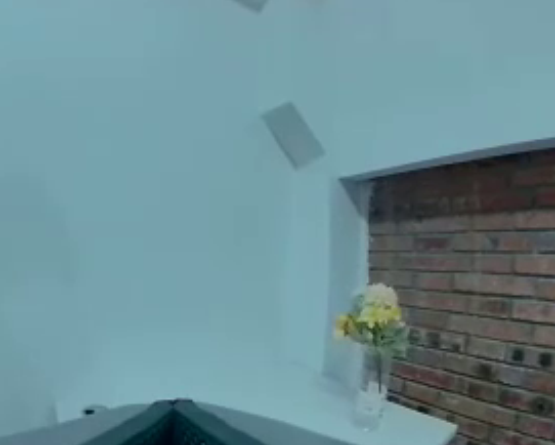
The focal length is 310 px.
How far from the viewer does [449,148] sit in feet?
2.688

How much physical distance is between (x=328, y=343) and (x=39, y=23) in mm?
1289

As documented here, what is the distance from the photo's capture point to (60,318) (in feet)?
1.927

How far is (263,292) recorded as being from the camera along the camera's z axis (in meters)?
1.033

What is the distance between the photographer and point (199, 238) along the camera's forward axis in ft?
2.874

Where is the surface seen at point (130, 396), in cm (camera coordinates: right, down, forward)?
(-35.6, 45.7, 66.3)

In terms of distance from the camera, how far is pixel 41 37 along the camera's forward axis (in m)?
0.584

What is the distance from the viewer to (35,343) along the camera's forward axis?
539 mm

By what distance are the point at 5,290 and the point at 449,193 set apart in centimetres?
123.5

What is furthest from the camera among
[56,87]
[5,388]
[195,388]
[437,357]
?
[437,357]

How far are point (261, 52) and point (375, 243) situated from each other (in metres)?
0.796

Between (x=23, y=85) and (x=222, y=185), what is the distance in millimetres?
626

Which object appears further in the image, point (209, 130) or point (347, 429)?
point (209, 130)

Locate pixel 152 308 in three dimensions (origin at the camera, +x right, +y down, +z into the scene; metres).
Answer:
(-0.326, 0.234, 0.759)

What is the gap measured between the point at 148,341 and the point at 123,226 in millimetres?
321

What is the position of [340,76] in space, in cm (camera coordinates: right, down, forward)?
(23.8, -50.1, 107.2)

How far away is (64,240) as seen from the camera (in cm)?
61.1

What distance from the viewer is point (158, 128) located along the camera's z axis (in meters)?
0.807

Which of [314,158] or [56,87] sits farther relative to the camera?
[314,158]

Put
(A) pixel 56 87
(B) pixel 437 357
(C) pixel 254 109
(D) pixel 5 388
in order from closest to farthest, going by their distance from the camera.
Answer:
(D) pixel 5 388 → (A) pixel 56 87 → (B) pixel 437 357 → (C) pixel 254 109

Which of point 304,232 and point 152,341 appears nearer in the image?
point 152,341

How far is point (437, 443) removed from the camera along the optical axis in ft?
1.943

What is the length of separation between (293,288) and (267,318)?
14.4cm
